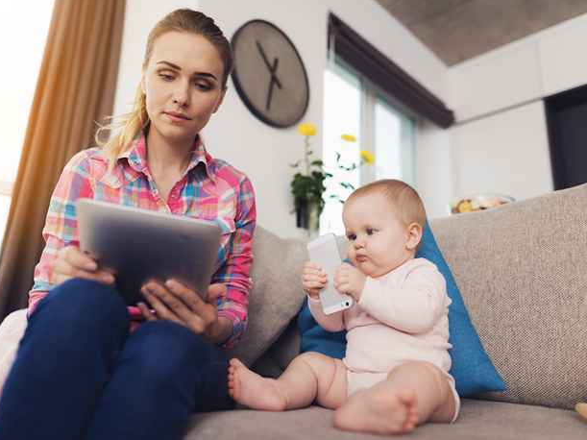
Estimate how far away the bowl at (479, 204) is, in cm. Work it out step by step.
Edges: (450, 208), (513, 197)
Physical size ≈ 29.4 cm
Size in the image = sqrt((513 - 450)^2 + (208 - 197)^2) = 64 px
Focal length ≈ 450 px
Distance from the camera = focal length * physical size / size in the image = 450 * 29.4 / 64 = 206.7 cm
